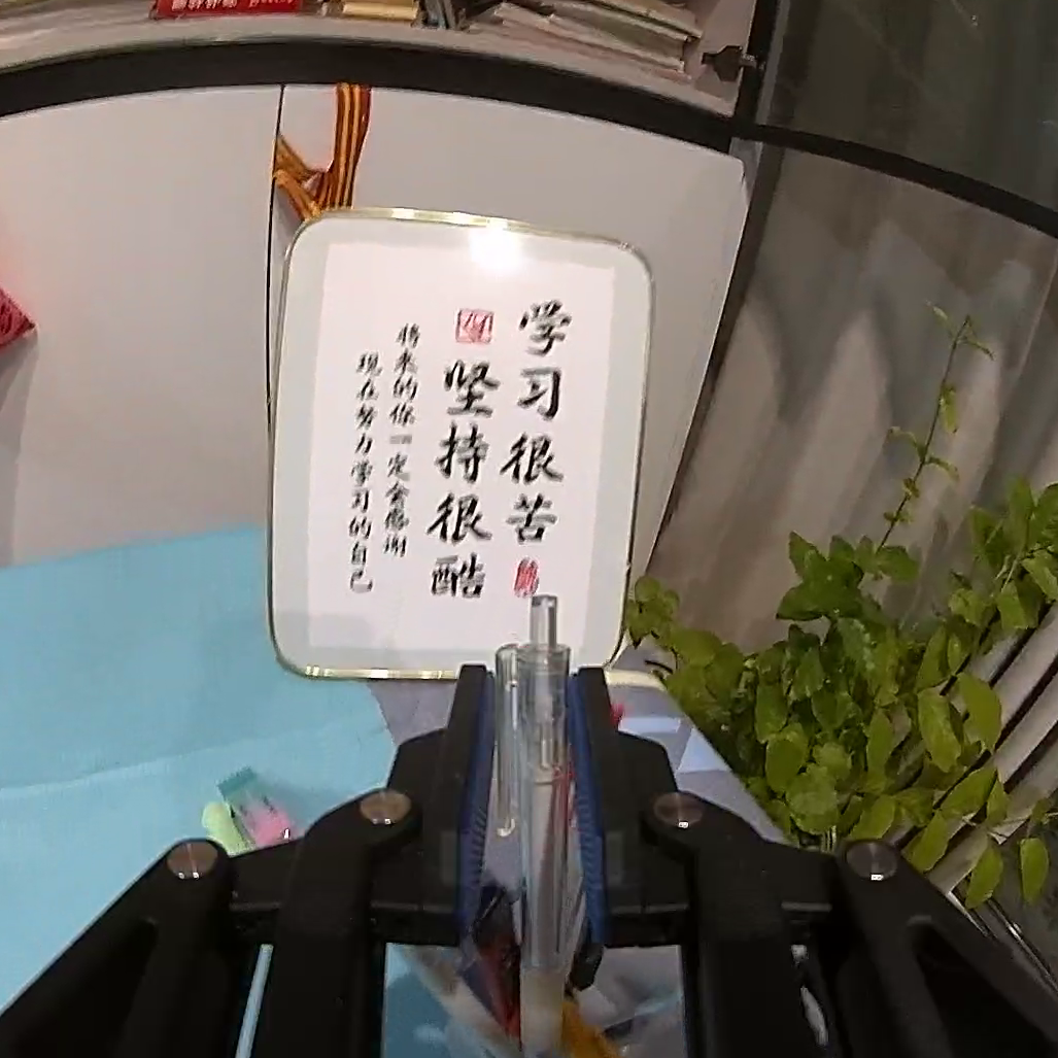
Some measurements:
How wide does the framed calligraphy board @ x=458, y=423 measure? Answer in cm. 19.0 centimetres.
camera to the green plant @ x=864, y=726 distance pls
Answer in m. 0.532 metres.
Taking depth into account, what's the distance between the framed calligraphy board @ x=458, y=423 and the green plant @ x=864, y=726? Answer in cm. 48.3 centimetres.
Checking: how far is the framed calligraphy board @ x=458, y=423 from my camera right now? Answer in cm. 31.2 centimetres.
